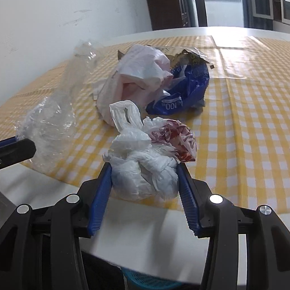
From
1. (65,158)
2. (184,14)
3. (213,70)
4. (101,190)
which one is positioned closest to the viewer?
(101,190)

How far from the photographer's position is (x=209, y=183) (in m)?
0.144

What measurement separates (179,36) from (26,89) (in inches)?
27.46

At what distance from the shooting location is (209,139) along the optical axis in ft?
0.600

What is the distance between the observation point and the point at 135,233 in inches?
4.97

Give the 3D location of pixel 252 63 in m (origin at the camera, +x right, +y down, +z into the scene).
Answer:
(0.257, -0.186, 0.318)

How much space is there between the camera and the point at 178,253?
0.108 metres

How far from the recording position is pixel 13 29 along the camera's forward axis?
490 mm

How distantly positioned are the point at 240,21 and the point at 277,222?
3.689m

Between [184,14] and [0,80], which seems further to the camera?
[184,14]

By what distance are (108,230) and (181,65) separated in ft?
0.711

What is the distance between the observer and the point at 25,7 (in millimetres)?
495

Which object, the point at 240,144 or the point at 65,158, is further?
the point at 65,158

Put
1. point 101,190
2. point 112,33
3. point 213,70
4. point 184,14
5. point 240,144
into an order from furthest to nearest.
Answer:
point 184,14 > point 112,33 > point 213,70 > point 240,144 > point 101,190

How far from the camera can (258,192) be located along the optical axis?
0.124m

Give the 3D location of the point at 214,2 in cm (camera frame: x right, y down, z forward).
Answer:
(133.5, -262.8, 224.2)

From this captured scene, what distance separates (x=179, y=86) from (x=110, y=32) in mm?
1340

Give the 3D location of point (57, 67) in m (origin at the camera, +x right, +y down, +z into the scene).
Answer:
(-0.407, -0.345, 0.670)

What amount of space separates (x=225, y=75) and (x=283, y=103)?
130 millimetres

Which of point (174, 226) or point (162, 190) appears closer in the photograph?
point (162, 190)

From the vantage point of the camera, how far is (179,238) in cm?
11.6

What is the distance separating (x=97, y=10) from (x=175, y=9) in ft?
4.259

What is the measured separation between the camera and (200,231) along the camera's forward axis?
0.066 metres
